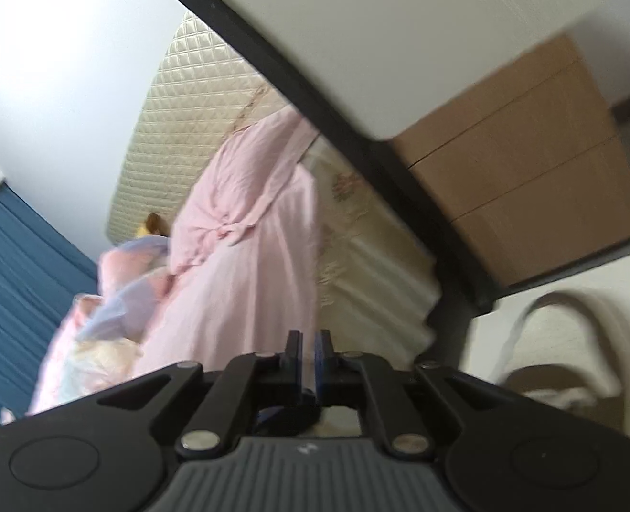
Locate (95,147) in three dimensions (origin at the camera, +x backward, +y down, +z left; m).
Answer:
(-1.520, -0.555, 1.119)

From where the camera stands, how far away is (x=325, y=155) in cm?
72.7

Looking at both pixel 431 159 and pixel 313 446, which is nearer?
pixel 313 446

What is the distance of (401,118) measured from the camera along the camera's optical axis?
232 mm

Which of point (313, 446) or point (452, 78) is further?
point (452, 78)

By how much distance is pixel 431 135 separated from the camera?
0.541 meters

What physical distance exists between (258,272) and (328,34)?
15.15 inches

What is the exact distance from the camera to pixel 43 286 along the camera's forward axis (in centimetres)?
241.7

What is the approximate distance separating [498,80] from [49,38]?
5.741 feet

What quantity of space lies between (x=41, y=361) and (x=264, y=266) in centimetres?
286.5

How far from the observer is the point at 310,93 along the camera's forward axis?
0.794ft

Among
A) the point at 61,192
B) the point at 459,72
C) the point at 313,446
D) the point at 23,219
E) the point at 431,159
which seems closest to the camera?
the point at 313,446

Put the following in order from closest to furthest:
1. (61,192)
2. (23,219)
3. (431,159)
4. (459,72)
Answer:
(459,72), (431,159), (61,192), (23,219)

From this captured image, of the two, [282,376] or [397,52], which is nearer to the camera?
[282,376]

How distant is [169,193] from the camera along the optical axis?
138.7 centimetres

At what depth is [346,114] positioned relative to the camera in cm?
25.0

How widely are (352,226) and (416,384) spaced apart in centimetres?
61.3

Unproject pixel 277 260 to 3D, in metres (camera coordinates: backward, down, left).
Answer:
(-0.562, 0.007, 0.059)

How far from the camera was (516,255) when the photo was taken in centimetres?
66.0

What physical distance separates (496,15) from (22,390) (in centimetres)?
331.4

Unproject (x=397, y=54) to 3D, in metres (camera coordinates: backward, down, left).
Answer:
(-0.199, -0.129, -0.054)

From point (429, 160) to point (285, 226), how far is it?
27.2cm

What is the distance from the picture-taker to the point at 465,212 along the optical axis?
2.076ft
